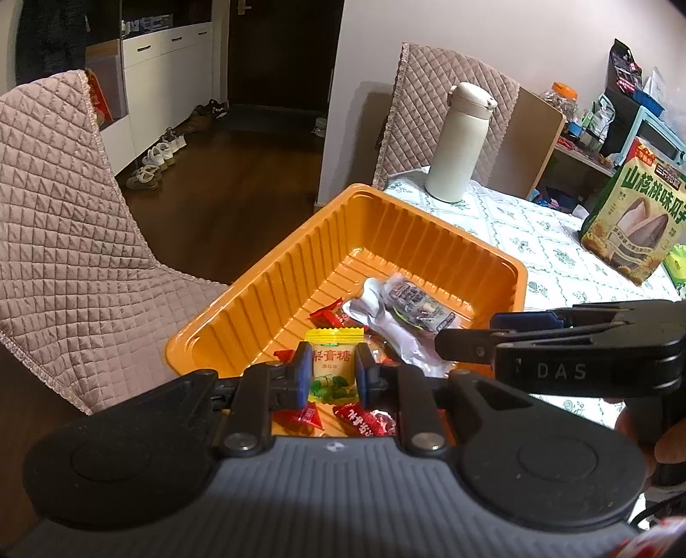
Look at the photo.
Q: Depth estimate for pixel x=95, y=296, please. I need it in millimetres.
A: Pixel x=95, y=296 sits about 530 millimetres away.
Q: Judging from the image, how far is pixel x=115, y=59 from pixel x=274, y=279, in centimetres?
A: It's about 187.6 centimetres.
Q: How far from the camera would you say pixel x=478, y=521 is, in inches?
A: The depth is 1.4 inches.
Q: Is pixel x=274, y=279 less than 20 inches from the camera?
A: yes
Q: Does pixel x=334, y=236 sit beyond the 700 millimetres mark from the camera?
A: no
